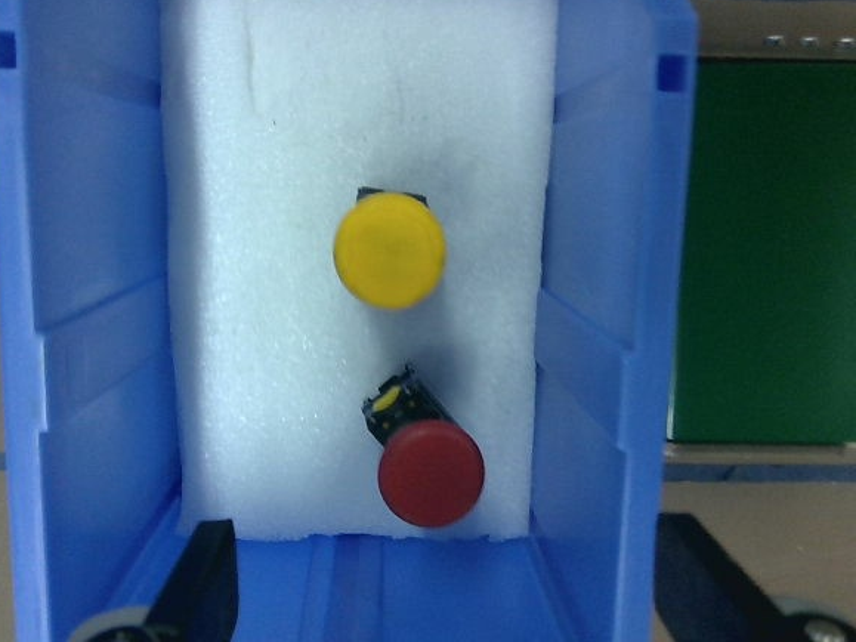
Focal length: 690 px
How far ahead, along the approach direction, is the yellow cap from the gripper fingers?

around 3.0 in

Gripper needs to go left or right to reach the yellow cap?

left

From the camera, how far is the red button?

around 9.4 in

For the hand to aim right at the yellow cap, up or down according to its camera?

up

